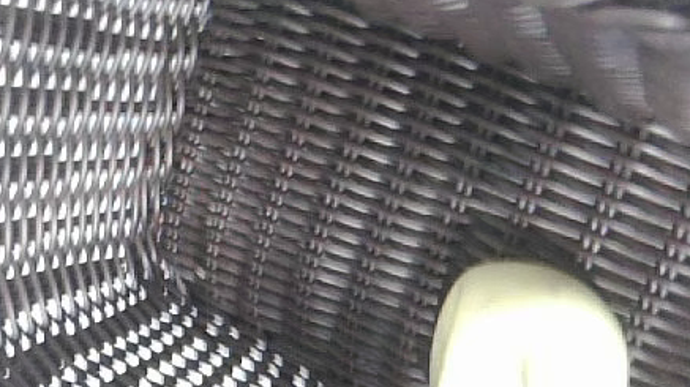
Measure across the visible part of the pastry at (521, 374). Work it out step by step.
Physical span ≈ 5.5 cm
Edge pixels: (429, 372), (627, 377)
Span in the image = √((627 − 429)² + (377 − 372)²) = 198 px
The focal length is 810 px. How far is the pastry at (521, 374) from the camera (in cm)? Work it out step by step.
Distance = focal length × physical span / span in the image = 810 × 5.5 / 198 = 22.5 cm
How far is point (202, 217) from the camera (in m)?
0.27
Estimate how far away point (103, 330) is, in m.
0.28
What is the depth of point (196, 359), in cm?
27.5
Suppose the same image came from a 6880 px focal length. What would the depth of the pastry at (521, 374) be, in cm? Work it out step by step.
Distance = focal length × physical span / span in the image = 6880 × 5.5 / 198 = 191.1 cm
